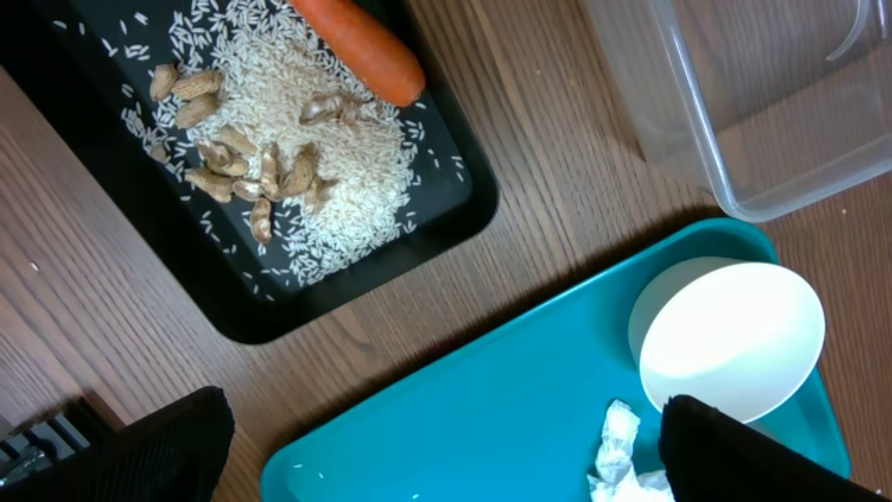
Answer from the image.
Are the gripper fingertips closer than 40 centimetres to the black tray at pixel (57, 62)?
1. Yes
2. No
1
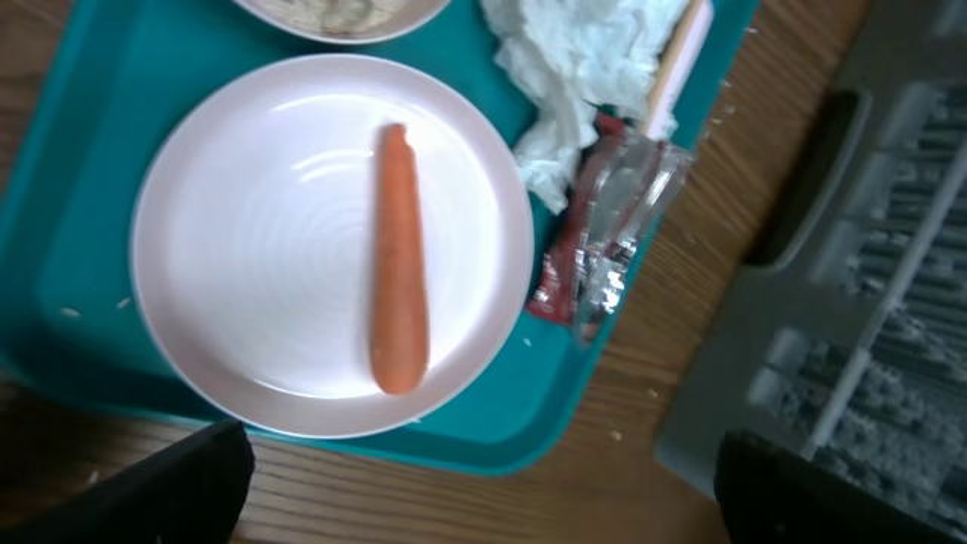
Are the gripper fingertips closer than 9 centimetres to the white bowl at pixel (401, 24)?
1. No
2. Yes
1
